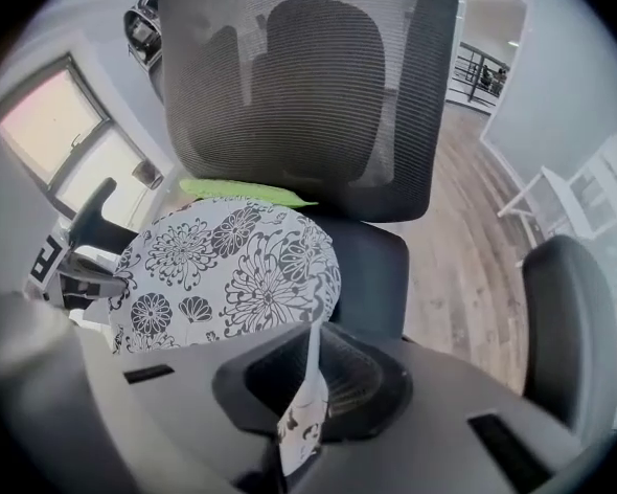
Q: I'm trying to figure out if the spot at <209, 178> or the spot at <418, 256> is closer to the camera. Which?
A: It looks like the spot at <209, 178> is nearer.
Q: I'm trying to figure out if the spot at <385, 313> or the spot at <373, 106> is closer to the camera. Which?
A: It looks like the spot at <373, 106> is nearer.
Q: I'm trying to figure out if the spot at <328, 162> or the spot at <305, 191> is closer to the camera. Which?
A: It looks like the spot at <328, 162> is nearer.
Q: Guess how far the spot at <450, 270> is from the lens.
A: Close to 55.6 centimetres.
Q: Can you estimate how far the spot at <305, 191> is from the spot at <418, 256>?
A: Roughly 62.4 centimetres in a straight line.
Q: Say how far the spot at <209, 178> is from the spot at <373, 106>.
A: Roughly 33.7 centimetres.
